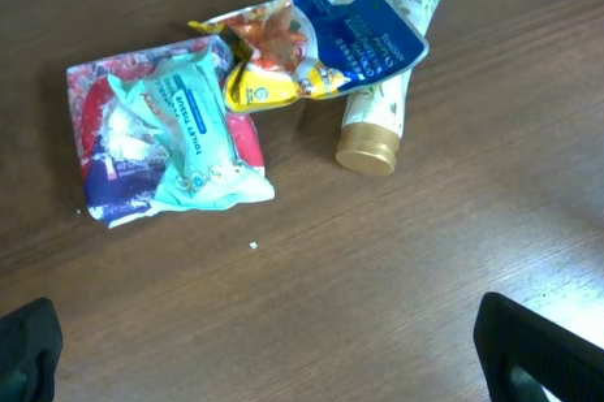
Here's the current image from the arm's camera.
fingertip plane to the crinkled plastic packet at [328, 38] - 11.5 inches
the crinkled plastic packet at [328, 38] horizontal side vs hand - right
